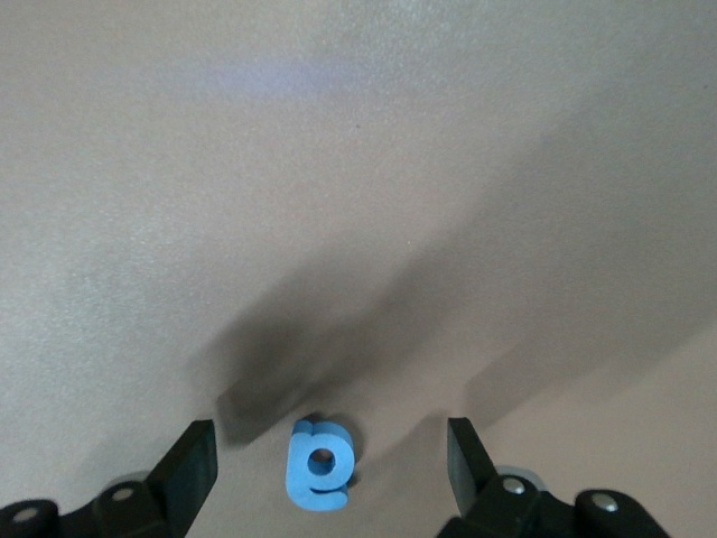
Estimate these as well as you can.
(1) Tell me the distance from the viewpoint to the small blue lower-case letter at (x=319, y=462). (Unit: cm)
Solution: 15.8
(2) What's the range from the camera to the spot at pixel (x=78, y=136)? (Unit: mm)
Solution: 129
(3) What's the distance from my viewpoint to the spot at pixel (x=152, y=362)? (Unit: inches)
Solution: 5.8
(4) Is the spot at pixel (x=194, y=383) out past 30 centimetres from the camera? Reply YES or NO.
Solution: NO
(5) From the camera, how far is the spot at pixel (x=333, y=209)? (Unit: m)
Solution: 0.139
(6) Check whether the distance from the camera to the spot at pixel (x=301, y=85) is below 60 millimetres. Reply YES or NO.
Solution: NO
